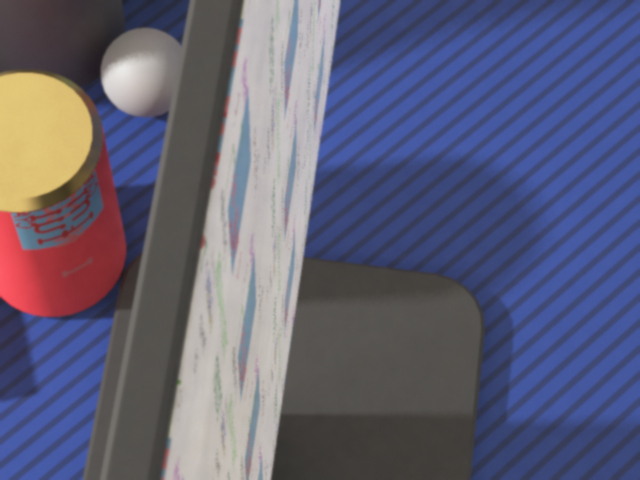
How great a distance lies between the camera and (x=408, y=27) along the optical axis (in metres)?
0.873

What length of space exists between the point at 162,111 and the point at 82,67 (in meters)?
0.047

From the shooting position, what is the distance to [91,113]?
712mm

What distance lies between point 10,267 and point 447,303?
0.200 meters

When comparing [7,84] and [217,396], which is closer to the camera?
[217,396]

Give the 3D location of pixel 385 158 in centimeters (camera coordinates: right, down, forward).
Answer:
(3.2, -4.0, 84.2)

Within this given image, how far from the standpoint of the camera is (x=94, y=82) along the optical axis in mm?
856

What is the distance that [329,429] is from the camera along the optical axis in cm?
77.4

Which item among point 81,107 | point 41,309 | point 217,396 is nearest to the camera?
point 217,396

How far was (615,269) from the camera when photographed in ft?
2.690

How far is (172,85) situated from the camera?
2.690ft

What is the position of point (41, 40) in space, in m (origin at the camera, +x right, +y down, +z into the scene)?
(-0.130, -0.093, 0.807)

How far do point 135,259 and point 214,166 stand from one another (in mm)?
528

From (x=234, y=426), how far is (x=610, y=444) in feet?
1.370

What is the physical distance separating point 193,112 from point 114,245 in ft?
1.659

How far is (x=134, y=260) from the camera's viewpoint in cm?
80.7

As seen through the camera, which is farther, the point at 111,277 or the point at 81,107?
the point at 111,277

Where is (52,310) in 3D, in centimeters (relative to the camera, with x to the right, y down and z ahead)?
(-12.2, 3.2, 79.2)

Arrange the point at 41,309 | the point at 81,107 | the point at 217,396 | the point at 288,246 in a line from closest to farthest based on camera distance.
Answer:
the point at 217,396
the point at 288,246
the point at 81,107
the point at 41,309

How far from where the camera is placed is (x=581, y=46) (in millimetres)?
870

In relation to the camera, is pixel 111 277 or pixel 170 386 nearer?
pixel 170 386

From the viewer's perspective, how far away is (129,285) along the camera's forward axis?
31.53 inches

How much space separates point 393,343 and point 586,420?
0.310ft
